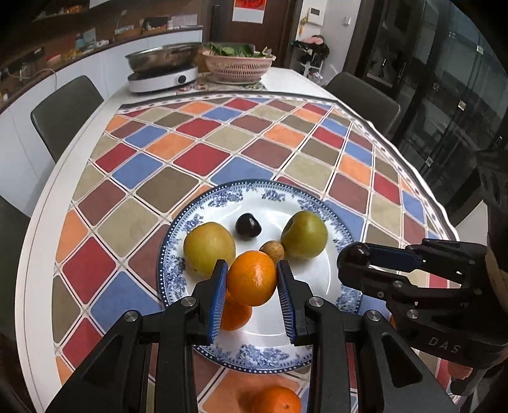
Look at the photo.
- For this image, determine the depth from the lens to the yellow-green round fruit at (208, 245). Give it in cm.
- 15.7 cm
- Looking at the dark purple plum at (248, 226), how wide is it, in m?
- 0.025 m
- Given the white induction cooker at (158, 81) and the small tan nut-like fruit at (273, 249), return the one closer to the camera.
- the small tan nut-like fruit
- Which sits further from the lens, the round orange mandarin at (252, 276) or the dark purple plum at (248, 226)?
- the dark purple plum
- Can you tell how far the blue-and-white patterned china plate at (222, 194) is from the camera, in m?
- 0.233 m
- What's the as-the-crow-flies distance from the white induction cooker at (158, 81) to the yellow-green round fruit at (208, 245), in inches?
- 21.7 in
